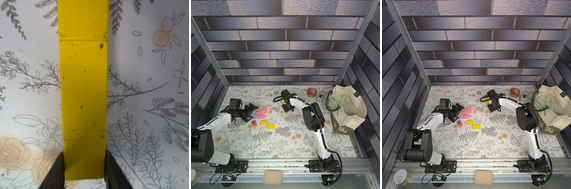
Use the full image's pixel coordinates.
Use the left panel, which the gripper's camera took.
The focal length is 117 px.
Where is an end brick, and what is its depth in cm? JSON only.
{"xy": [83, 89], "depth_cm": 7.5}
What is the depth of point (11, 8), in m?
0.079
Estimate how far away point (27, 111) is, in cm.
9.1
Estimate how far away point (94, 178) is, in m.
0.087
